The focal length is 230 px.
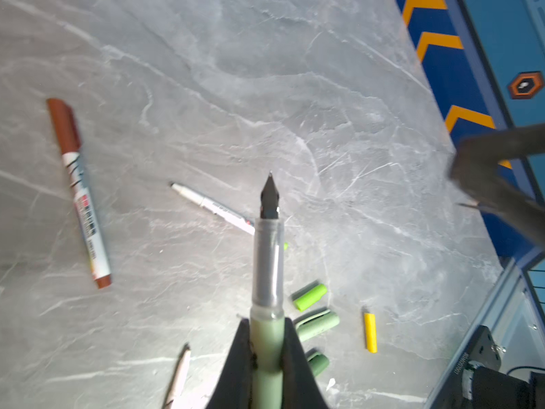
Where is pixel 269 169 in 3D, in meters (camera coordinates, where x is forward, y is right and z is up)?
(0.264, -0.004, 0.038)

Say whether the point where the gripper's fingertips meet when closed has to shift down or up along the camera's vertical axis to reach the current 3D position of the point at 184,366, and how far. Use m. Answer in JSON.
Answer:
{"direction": "down", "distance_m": 0.076}

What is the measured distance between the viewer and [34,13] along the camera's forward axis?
18.1cm

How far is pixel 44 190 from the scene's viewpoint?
16.8 cm

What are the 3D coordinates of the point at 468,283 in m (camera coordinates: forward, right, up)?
(0.424, 0.353, -0.132)

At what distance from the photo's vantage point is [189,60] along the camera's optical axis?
0.783 feet

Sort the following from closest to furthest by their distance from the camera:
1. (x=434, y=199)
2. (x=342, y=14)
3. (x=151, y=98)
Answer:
(x=151, y=98) → (x=342, y=14) → (x=434, y=199)

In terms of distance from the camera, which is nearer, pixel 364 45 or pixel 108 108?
pixel 108 108

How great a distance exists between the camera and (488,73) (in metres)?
0.454

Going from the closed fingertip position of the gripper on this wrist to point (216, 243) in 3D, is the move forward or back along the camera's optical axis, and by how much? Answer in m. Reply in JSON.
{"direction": "forward", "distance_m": 0.127}

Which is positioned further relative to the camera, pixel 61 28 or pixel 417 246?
pixel 417 246

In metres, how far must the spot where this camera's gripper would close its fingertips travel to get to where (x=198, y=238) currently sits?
0.139

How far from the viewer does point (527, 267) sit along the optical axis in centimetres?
51.4

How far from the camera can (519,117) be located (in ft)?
1.453

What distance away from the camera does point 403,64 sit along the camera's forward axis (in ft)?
1.446

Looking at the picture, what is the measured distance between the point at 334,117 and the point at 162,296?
29.6 cm

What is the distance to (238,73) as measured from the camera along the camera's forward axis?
26.5 centimetres

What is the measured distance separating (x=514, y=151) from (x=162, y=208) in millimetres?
222

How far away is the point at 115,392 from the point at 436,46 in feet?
2.404

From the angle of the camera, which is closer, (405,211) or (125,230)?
(125,230)

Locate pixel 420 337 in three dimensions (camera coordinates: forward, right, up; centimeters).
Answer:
(34.0, 21.4, -18.0)

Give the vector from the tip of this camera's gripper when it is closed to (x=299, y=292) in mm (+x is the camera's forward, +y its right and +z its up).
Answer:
(163, 32, -43)

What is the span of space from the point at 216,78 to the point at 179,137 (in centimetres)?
8.1

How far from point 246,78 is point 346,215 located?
206mm

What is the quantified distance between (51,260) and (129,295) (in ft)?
0.193

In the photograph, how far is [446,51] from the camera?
19.32 inches

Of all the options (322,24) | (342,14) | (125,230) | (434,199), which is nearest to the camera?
(125,230)
